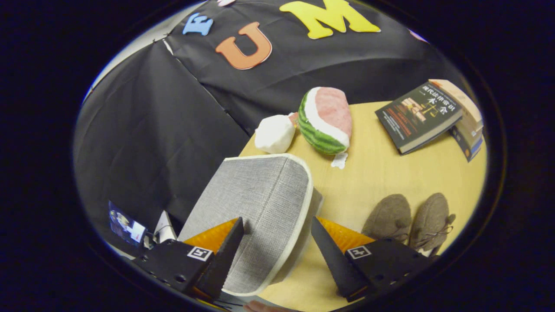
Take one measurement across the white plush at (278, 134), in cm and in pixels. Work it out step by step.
Actual size: about 13.5 cm
Edges: (255, 134), (294, 134)
Size in the image = 294 - 255 = 39 px
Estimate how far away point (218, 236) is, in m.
0.097
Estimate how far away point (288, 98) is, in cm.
68.1
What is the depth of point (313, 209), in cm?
24.5
